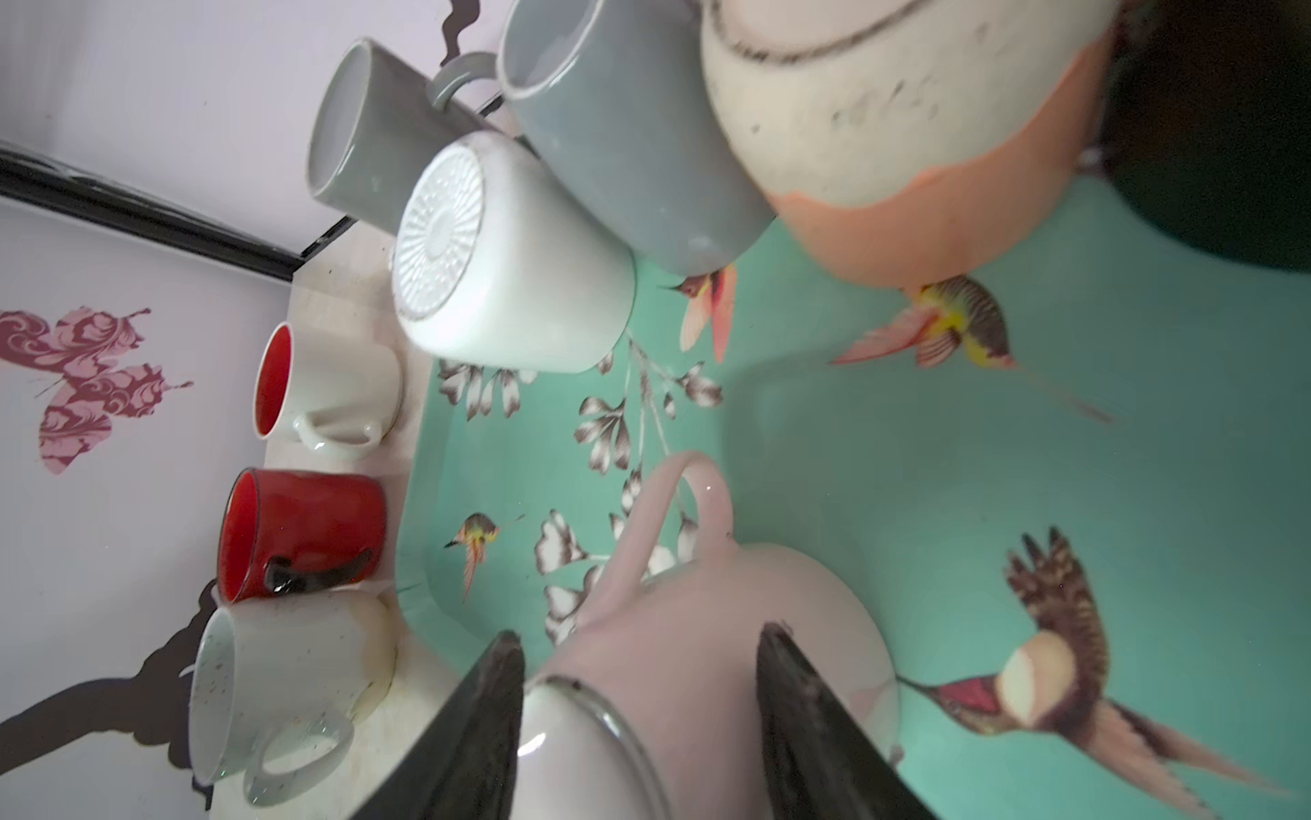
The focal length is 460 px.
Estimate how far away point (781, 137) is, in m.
0.109
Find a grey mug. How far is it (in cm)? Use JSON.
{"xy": [389, 117], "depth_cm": 21.1}
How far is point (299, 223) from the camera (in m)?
0.596
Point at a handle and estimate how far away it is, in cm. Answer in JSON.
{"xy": [270, 790], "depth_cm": 24.4}
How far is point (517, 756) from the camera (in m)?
0.087
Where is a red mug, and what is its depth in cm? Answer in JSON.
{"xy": [302, 534], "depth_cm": 32.2}
